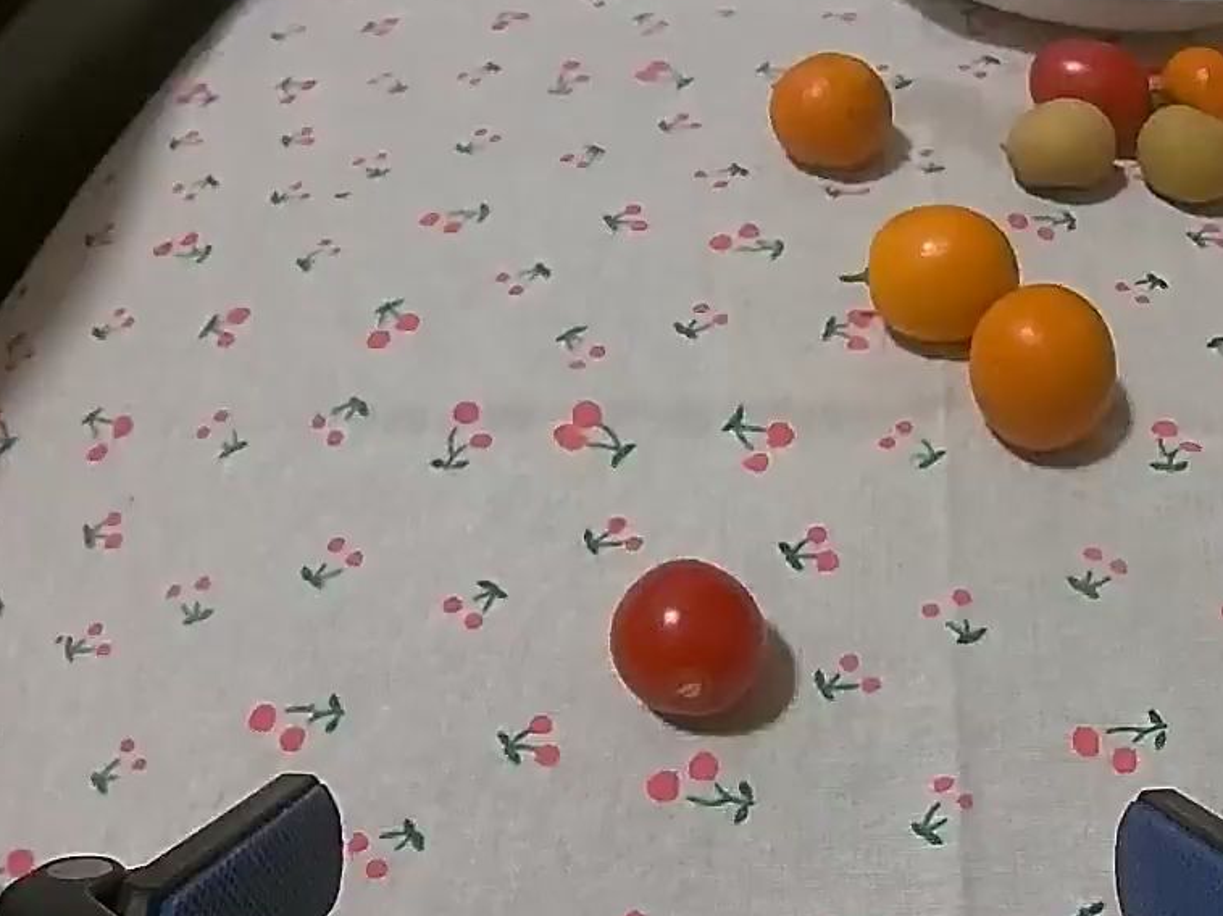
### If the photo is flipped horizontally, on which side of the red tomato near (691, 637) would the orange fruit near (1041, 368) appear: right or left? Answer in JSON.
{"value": "left"}

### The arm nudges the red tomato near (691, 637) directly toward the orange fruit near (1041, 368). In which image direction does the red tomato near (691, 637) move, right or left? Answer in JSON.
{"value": "right"}

